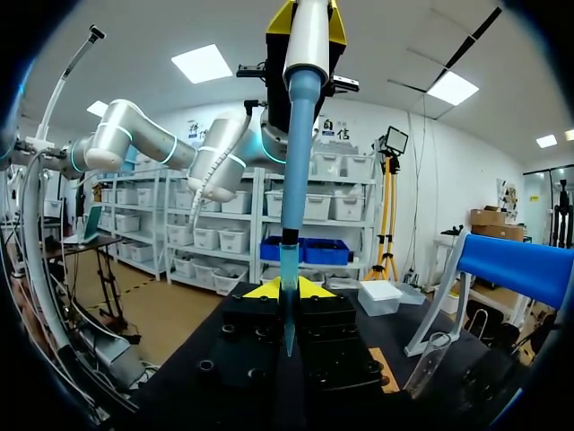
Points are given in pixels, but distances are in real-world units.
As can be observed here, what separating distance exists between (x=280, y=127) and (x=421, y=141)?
290.3 centimetres

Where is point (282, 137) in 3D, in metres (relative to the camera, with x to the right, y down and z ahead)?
(-0.012, -0.108, 0.271)

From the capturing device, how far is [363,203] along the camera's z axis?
6.875 feet

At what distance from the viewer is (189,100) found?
91.07 inches

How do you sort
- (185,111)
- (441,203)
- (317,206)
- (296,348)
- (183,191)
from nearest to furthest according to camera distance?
1. (296,348)
2. (317,206)
3. (183,191)
4. (441,203)
5. (185,111)

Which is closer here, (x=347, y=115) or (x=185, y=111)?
(x=347, y=115)

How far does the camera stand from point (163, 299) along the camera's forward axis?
152.2cm

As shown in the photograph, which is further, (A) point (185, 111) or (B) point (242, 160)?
(A) point (185, 111)

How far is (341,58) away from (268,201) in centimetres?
172.4

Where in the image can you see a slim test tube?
(287,260)

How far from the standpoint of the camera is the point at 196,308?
60.23 inches

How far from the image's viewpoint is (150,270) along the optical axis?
1.943 meters

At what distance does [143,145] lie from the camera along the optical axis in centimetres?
40.0

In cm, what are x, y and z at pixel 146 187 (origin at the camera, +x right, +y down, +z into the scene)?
(-241.4, -37.5, 248.0)

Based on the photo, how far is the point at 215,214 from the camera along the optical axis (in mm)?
1876

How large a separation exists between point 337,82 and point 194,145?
2849 millimetres

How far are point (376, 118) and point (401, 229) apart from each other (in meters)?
1.582

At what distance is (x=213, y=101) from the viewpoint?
2438 millimetres
